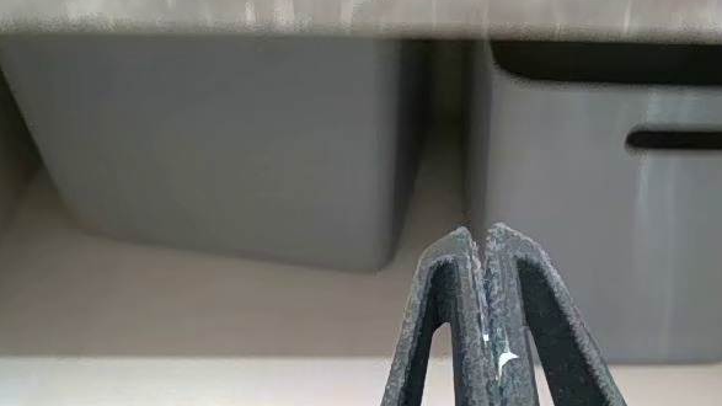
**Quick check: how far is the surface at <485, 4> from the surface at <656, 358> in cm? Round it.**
45

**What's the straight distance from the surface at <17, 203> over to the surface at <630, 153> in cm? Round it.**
64

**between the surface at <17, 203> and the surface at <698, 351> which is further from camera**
surface at <17, 203>

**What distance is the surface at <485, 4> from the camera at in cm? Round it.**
36

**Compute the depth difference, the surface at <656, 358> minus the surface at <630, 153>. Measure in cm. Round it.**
17

